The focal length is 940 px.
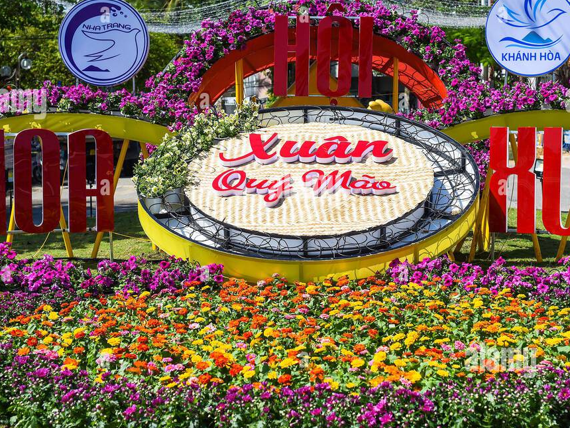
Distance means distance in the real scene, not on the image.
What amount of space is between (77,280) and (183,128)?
163 inches

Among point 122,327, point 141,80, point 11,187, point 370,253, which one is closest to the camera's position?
point 122,327

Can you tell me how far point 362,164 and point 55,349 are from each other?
627cm

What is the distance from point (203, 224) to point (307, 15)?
582 centimetres

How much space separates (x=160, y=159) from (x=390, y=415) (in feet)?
25.0

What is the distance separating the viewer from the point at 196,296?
39.1 ft

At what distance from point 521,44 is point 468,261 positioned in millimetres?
5194

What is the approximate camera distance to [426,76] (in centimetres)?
1877

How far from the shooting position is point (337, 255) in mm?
13016

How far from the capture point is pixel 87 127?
633 inches

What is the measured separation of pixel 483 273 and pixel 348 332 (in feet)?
11.7

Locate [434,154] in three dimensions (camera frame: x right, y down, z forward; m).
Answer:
(2.40, -0.96, 15.05)

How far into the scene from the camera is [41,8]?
40.1 metres

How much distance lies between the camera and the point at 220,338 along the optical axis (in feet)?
33.7

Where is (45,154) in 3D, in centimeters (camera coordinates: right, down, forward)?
(-357, -89, 1409)

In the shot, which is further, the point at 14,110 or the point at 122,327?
the point at 14,110

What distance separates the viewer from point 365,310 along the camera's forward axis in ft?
35.7

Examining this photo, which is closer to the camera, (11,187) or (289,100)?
(289,100)

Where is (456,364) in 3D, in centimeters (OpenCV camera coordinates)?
(170, 149, 926)

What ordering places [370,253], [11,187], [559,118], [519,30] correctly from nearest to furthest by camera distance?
[370,253], [559,118], [519,30], [11,187]

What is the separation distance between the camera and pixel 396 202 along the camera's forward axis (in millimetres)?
13735

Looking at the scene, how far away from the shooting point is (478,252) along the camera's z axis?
17611mm

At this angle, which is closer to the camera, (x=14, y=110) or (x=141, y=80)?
(x=14, y=110)
